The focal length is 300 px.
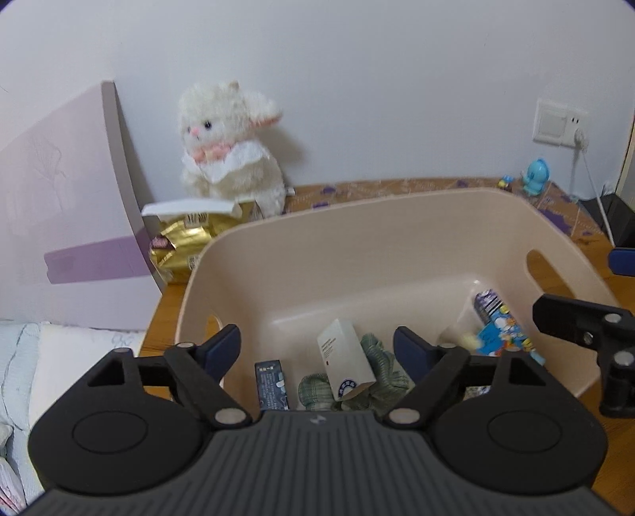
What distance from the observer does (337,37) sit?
0.365 meters

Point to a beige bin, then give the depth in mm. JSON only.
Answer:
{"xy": [356, 246], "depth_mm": 273}

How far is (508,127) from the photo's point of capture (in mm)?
446

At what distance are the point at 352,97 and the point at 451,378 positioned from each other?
1.540ft

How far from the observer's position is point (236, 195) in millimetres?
394

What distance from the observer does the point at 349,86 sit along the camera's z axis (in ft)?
1.382

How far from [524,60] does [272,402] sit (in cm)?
65.3

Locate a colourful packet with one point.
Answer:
(505, 330)

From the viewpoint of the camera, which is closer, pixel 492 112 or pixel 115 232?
pixel 492 112

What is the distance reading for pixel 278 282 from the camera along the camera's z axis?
0.934ft

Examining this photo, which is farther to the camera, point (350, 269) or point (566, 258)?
point (350, 269)

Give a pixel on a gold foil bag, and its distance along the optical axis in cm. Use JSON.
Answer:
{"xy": [187, 243], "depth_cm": 34.9}

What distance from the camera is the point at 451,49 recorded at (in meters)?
0.363

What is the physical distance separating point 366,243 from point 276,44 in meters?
0.354

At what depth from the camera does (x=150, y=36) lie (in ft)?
1.082

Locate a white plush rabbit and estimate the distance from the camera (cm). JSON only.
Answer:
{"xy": [231, 147], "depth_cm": 38.1}

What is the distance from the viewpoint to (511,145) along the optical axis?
1.540ft

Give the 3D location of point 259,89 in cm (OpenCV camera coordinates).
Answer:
(-9.7, -27.9, 42.2)

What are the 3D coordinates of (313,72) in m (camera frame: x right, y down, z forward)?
(-0.009, -0.299, 0.405)

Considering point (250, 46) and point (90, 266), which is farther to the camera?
point (90, 266)

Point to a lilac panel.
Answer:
(60,206)

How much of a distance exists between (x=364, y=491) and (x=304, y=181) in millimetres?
534

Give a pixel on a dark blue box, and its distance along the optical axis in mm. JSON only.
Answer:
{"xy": [271, 382], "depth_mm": 237}
